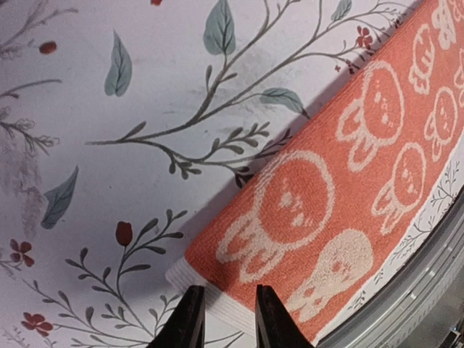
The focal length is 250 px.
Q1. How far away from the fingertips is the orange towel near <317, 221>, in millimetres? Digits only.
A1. 57

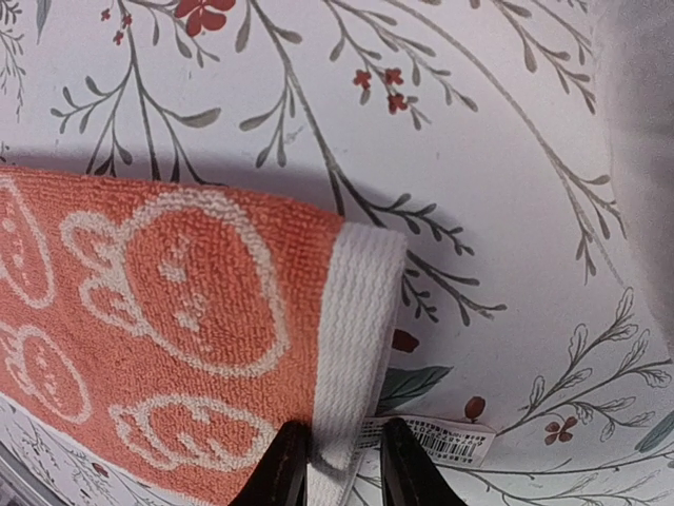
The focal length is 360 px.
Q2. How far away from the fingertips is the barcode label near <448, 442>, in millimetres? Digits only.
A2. 31

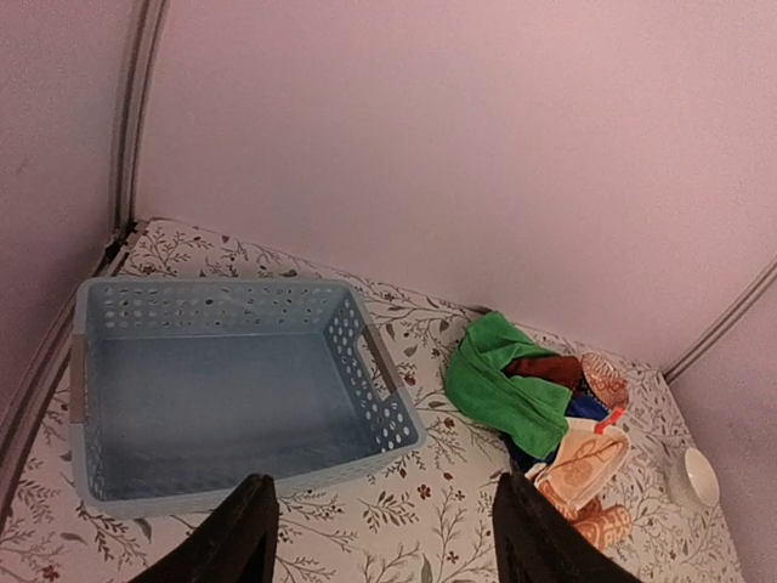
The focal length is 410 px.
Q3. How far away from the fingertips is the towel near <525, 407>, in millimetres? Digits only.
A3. 406

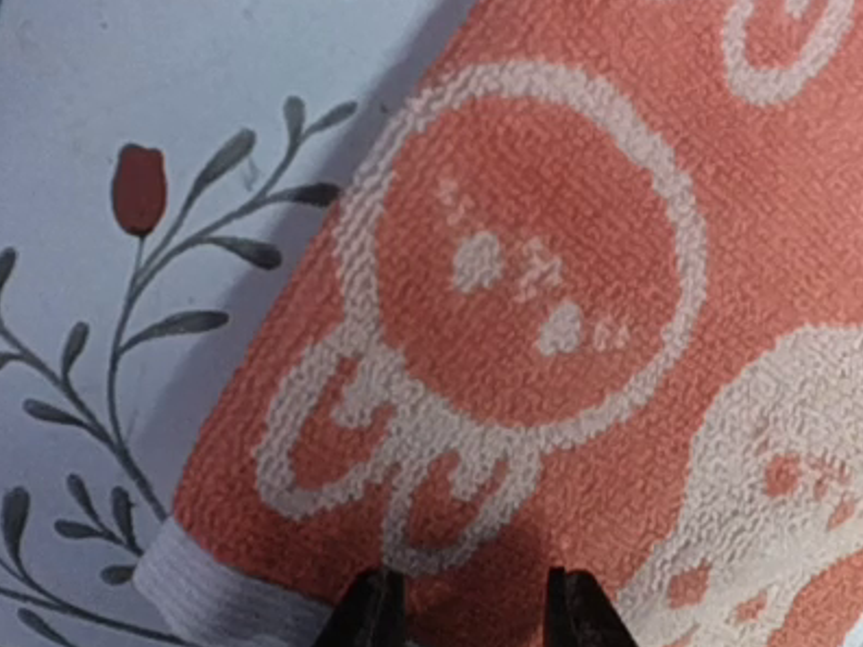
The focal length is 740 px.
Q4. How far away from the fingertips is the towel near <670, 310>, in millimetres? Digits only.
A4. 48

